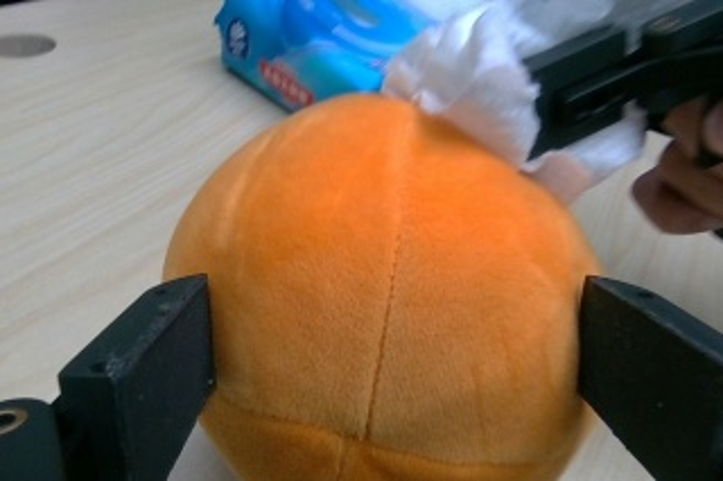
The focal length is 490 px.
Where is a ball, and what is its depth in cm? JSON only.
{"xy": [380, 305], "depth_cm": 8.2}
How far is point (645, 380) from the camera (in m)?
0.077
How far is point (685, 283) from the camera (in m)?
0.265
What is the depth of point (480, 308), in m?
0.084
